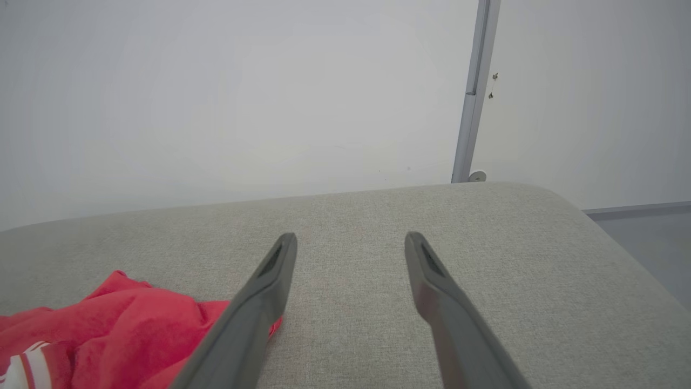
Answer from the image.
Operator: The point at x=598, y=339 and the point at x=120, y=262: which of them is farther from the lens?
Robot: the point at x=120, y=262
Operator: What is the distance between the camera and the point at x=112, y=317?
Robot: 8.9 inches
Operator: How far back from the lens is the point at x=156, y=249?
Robot: 14.2 inches
